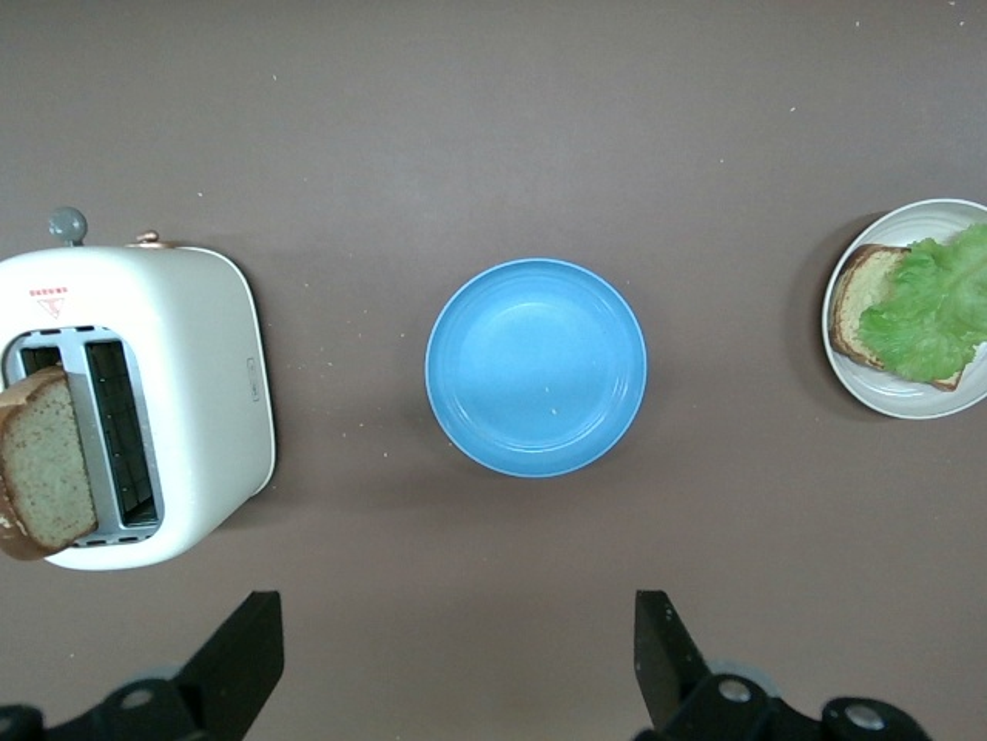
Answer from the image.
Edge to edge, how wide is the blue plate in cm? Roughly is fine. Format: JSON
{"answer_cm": 20}
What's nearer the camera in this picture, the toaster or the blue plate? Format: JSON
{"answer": "toaster"}
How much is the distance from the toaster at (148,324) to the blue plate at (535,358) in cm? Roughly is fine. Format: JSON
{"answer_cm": 31}
